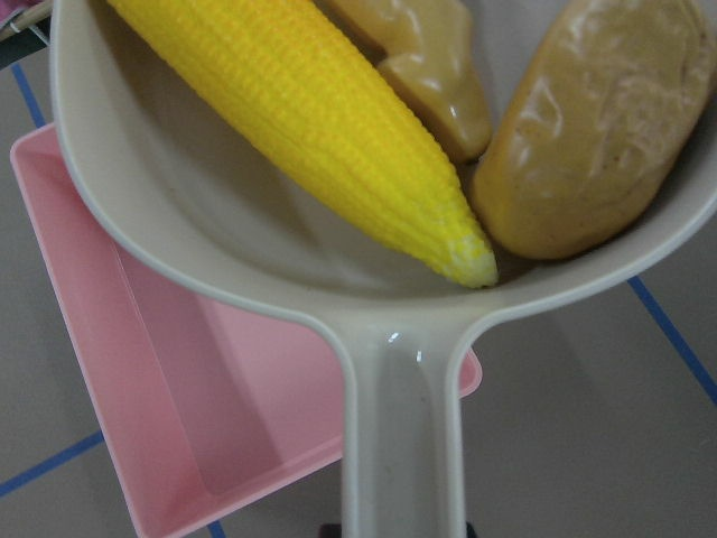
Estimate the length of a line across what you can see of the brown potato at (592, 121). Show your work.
Actual span ≈ 4.5 cm
Opposite edges: (521, 82), (672, 165)
Span in pixels = √((672 - 521)² + (165 - 82)²) = 172 px
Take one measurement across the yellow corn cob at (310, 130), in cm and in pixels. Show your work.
Actual span ≈ 4.2 cm
Opposite edges: (277, 167), (372, 66)
Span in pixels = √((372 - 277)² + (167 - 66)²) = 139 px
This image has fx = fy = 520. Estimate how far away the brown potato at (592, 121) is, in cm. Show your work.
Depth = focal length · actual span / span in pixels = 520 · 4.5 / 172 = 13.6 cm
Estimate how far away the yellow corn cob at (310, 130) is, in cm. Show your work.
Depth = focal length · actual span / span in pixels = 520 · 4.2 / 139 = 15.7 cm
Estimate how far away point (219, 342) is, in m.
0.456
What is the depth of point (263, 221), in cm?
18.5
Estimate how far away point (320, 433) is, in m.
0.427
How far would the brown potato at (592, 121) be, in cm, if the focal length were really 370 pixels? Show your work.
Depth = focal length · actual span / span in pixels = 370 · 4.5 / 172 = 9.7 cm
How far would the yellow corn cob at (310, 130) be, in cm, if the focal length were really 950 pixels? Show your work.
Depth = focal length · actual span / span in pixels = 950 · 4.2 / 139 = 28.7 cm
